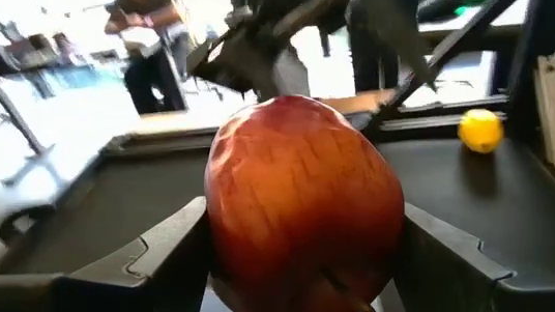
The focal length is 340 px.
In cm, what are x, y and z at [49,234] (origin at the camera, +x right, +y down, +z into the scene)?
(-35.1, 12.1, 50.5)

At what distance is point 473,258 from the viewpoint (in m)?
0.065

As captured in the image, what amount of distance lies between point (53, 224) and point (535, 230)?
0.641m

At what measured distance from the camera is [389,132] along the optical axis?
0.525 metres

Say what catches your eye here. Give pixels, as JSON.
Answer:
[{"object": "person", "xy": [157, 4]}]

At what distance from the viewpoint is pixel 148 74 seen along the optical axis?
220.7 cm

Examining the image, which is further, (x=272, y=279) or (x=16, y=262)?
(x=16, y=262)

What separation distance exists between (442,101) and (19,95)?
3.309m

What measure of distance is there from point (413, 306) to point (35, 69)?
11.368ft

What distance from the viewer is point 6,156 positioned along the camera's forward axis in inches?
102.17

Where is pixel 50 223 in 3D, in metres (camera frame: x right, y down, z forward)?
(-0.355, 0.105, 0.513)

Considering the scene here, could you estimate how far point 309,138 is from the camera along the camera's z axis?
88 millimetres

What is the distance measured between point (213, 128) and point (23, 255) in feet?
1.195

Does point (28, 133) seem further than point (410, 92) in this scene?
Yes

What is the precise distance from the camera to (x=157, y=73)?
2186 millimetres

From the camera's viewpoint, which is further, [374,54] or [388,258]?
[374,54]

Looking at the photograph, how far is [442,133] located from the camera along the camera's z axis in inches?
20.31

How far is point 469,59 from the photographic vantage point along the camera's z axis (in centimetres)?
58.9
